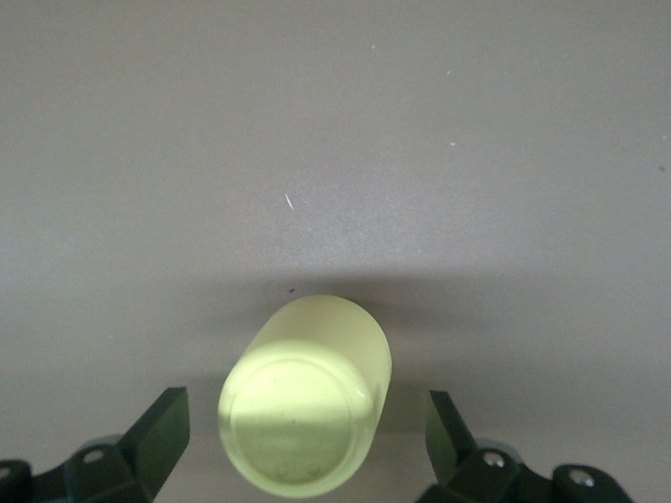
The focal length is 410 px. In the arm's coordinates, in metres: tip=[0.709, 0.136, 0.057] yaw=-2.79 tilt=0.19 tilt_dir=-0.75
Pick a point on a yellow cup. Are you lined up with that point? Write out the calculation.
Yellow cup: at (304, 405)
Where the gripper would land: (311, 400)
Offset right in the image ≈ 0.001 m
Offset up in the image ≈ 0.006 m
Image right, in the arm's axes = (cos(yaw), sin(yaw)) = (cos(-2.79), sin(-2.79)) = (-0.939, -0.344)
Image up, in the arm's axes = (-sin(yaw), cos(yaw)) = (0.344, -0.939)
Move = offset right × image right + offset up × image up = 0.001 × (-0.939, -0.344) + 0.006 × (0.344, -0.939) = (0.001, -0.006) m
Goal = tip + move = (0.709, 0.136) + (0.001, -0.006) = (0.710, 0.130) m
Distance to move = √(0.001² + (-0.006)²) = 0.006 m
Lined up (within 0.02 m)? 0.006 < 0.02, so yes
